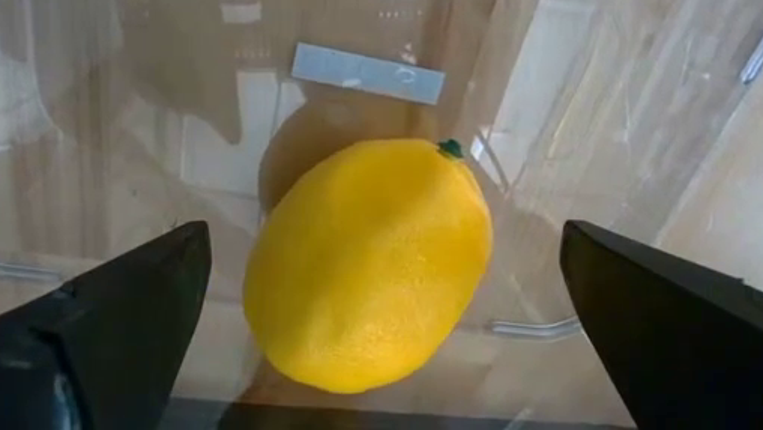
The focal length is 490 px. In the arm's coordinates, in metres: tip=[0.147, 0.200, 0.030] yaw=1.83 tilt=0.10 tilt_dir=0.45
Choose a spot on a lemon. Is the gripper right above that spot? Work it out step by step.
Lemon: at (368, 262)
Going straight down, the gripper lands at: (387, 244)
Error right in the image ≈ -0.006 m
Error up in the image ≈ 0.006 m, ignoring height (the point only appears below the landing spot because of the viewpoint)
Image right, in the arm's axes = (cos(yaw), sin(yaw)) = (cos(1.83), sin(1.83)) = (-0.256, 0.967)
Image up, in the arm's axes = (-sin(yaw), cos(yaw)) = (-0.967, -0.256)
Move = error right · image right + error up · image up = -0.006 · (-0.256, 0.967) + 0.006 · (-0.967, -0.256) = (-0.004, -0.007) m
Target = tip + move = (0.147, 0.200) + (-0.004, -0.007) = (0.143, 0.193) m
Distance to move = √((-0.004)² + (-0.007)²) = 0.008 m
Lined up (within 0.02 m)? 0.008 < 0.02, so yes
